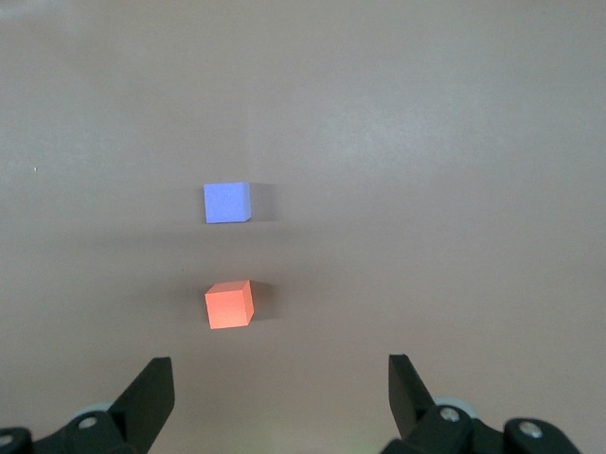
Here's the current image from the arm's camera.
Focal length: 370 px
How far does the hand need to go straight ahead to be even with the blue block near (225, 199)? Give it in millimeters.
The blue block near (225, 199): 400 mm.
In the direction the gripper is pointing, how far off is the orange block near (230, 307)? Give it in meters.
Approximately 0.413 m.
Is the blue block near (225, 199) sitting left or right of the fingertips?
Left, no doubt.
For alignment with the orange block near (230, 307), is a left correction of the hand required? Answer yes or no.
Yes.
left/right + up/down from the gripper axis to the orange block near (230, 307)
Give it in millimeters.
Shift 105 mm to the left and 116 mm down.
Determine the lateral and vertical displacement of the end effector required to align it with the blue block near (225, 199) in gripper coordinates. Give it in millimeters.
Aligning the claw with the blue block near (225, 199) in the gripper's own frame takes 105 mm to the left and 58 mm up.
